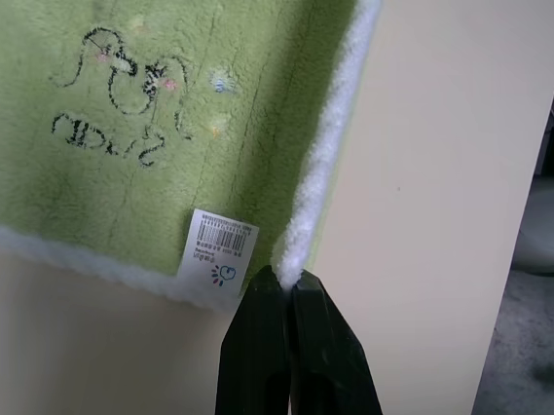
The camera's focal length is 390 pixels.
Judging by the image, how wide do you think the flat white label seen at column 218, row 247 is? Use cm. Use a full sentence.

The span of the flat white label seen at column 218, row 247 from edge to edge is 2.3 centimetres.

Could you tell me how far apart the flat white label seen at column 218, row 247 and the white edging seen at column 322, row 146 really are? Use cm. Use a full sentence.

In the real scene, the flat white label seen at column 218, row 247 and the white edging seen at column 322, row 146 are separated by 4.9 centimetres, point to point.

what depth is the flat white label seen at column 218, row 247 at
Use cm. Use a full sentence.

From where the picture was taken, the flat white label seen at column 218, row 247 is about 13.3 centimetres away.

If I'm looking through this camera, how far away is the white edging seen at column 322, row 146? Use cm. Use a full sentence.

Along the camera's viewing axis, the white edging seen at column 322, row 146 is 10.8 centimetres out.

